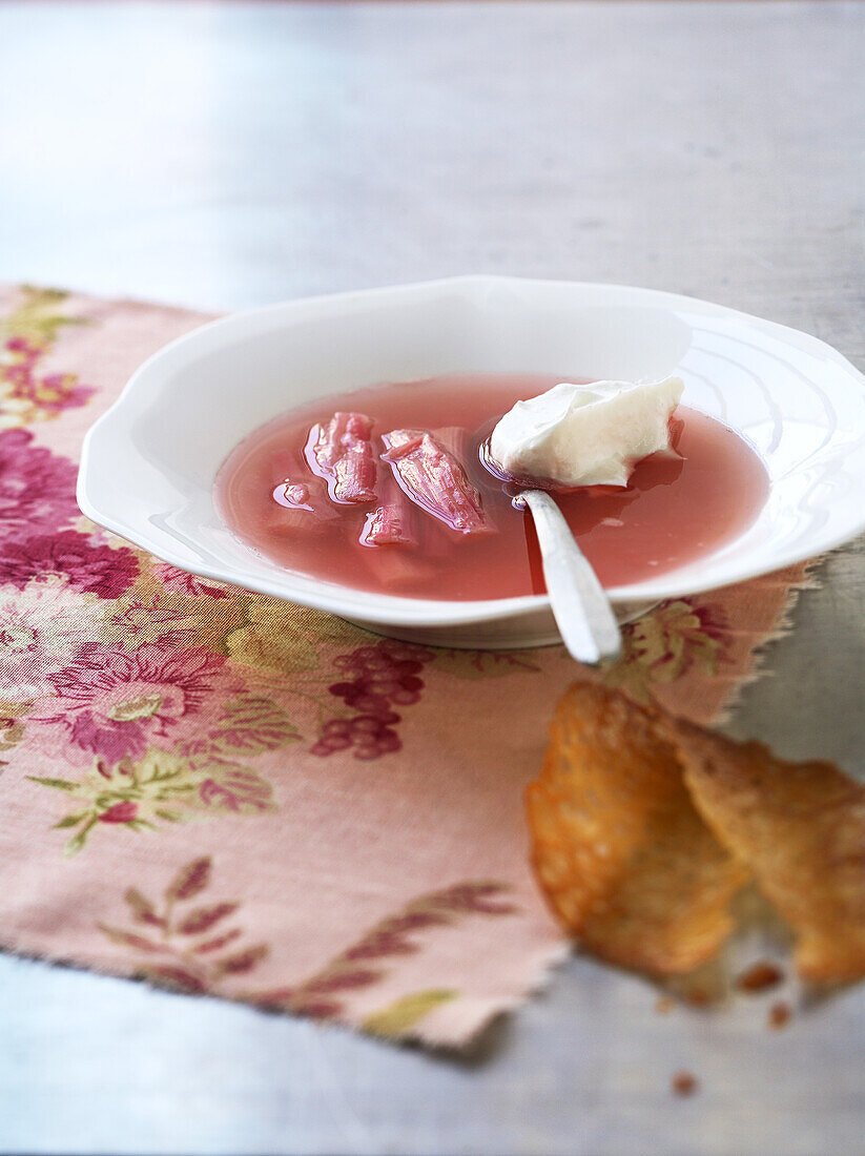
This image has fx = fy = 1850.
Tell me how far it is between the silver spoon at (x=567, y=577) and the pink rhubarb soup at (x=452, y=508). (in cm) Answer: About 8.6 centimetres.
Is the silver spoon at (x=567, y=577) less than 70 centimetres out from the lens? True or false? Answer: True.
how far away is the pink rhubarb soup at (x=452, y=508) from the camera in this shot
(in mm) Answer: About 556 millimetres.
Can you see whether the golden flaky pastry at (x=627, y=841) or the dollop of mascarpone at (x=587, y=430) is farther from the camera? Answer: The dollop of mascarpone.
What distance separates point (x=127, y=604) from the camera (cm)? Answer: About 56.6 centimetres.
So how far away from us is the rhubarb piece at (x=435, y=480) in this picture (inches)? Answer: About 22.4 inches.
